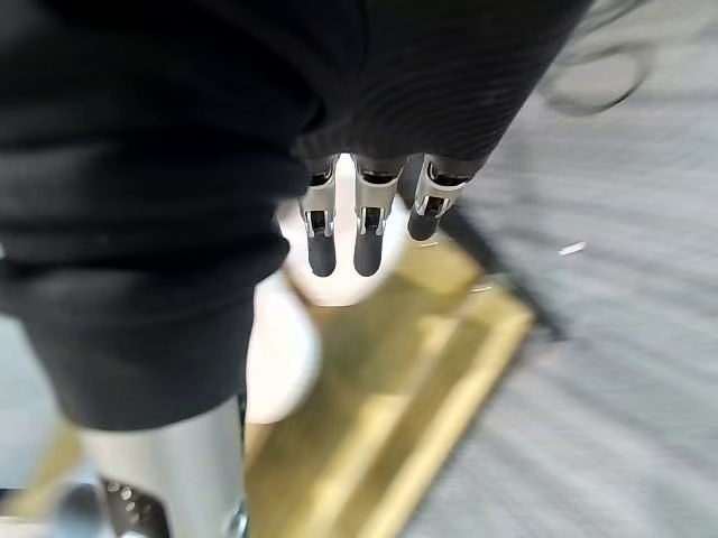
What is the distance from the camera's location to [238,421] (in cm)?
6.3

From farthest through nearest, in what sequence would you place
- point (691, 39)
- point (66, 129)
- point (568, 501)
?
point (691, 39) > point (568, 501) > point (66, 129)

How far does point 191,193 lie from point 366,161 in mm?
62

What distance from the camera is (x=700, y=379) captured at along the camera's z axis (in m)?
0.417

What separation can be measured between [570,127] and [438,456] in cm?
64.3

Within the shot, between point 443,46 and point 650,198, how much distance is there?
25.85 inches

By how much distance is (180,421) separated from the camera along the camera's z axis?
0.051 metres

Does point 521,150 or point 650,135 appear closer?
point 650,135

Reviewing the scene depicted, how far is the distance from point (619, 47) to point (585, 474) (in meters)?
0.743

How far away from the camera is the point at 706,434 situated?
39.7cm

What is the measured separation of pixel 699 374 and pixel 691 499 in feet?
0.489

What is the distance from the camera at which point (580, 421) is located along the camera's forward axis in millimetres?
487

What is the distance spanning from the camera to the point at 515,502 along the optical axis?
1.664ft

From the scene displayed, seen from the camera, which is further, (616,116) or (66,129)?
(616,116)

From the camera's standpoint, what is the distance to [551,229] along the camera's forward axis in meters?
0.604

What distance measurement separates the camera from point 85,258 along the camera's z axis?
1.66 inches

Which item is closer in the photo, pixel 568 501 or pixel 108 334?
pixel 108 334

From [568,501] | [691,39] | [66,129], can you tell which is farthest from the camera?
[691,39]

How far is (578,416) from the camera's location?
19.34 inches

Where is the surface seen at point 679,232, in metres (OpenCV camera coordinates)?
(0.476, -0.069, 0.482)

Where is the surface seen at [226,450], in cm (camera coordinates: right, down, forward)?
(-2.1, 2.9, 5.8)

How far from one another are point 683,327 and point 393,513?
49.2 cm

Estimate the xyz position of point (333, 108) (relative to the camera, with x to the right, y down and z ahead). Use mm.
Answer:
(-3, -29, 57)
